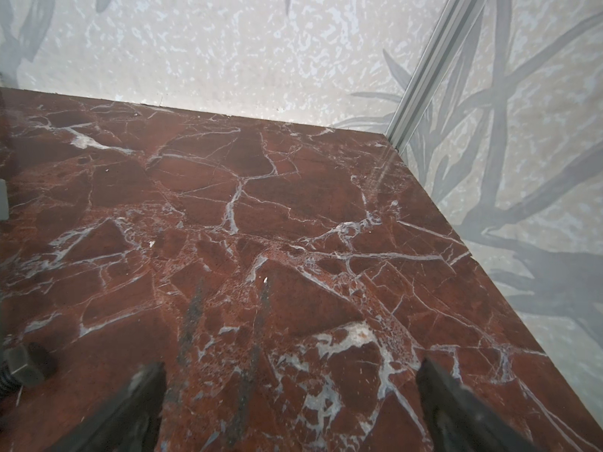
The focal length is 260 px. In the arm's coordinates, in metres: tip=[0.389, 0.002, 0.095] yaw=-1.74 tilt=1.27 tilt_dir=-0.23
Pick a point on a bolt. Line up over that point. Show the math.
Bolt: pixel (28, 368)
Spot straight below the gripper: (261, 425)
Gap right in the picture ~ -0.127 m
Gap up in the picture ~ 0.017 m
Picture right, in the arm's axes = (cos(yaw), sin(yaw)) = (cos(-1.74), sin(-1.74)) = (-0.168, -0.986)
Picture up, in the arm's axes = (-sin(yaw), cos(yaw)) = (0.986, -0.168)
Move = gap right * picture right + gap up * picture up = -0.127 * (-0.168, -0.986) + 0.017 * (0.986, -0.168) = (0.038, 0.122) m
Goal = tip + move = (0.389, 0.002) + (0.038, 0.122) = (0.427, 0.124) m
Length of the move = sqrt(0.038**2 + 0.122**2) = 0.128 m
Lined up already (within 0.02 m)? 0.128 >= 0.02, so no
